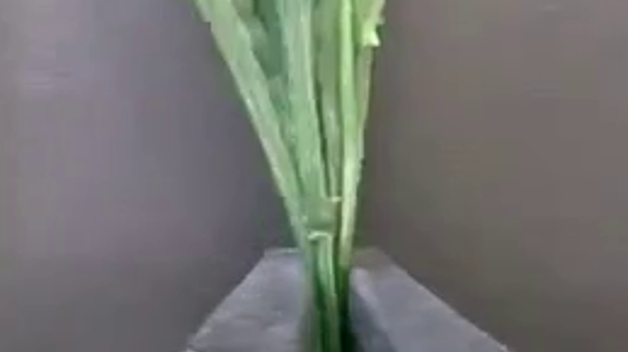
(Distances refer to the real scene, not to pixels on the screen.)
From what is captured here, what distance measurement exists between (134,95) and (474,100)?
0.043 m

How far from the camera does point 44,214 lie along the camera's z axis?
0.329ft

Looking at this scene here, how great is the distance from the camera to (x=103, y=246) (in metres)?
0.100

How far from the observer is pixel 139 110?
0.330ft

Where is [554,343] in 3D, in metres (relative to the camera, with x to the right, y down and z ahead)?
(0.029, 0.020, 0.097)

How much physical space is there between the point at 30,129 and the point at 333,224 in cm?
4.2

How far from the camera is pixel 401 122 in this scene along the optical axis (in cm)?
10.1

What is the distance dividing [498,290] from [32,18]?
69mm

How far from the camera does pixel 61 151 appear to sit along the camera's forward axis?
0.331 feet

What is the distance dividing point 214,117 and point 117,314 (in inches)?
1.10

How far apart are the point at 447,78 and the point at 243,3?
0.090 ft

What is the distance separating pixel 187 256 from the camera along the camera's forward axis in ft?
0.325

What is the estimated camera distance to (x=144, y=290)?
0.099 meters

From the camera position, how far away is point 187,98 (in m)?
0.100

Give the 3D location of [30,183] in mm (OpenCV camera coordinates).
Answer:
(-37, 1, 101)

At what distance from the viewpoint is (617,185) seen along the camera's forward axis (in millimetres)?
98

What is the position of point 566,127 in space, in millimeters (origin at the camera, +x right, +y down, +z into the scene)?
(31, -6, 100)

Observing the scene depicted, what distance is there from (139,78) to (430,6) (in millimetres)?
39
